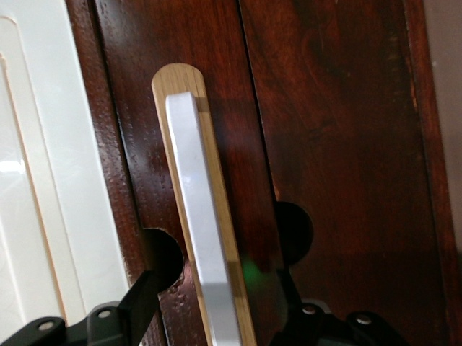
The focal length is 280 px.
Operator: Hey, is the strip located at (181, 79) within 20 centimeters of your fingertips right now? (yes/no)
Robot: Yes
Operator: Hey, is the handle located at (203, 238) within 2.1 centimeters of your fingertips right now? (yes/no)
Robot: No
